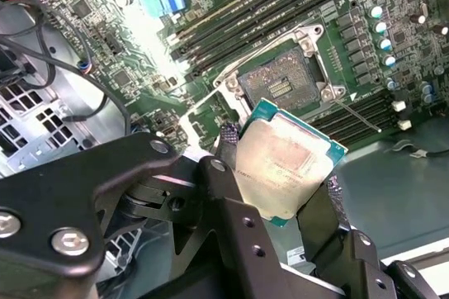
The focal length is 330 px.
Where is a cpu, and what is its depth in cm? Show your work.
Location: (285, 163)
Opposite edges: (238, 141), (316, 189)
Span in the image = sqrt((316 - 238)^2 + (189 - 141)^2) = 92 px
True span: about 4.2 cm
Depth = focal length * true span / span in the image = 330 * 4.2 / 92 = 15.1 cm
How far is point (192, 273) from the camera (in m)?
0.074
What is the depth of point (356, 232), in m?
0.125
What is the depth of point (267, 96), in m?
0.294
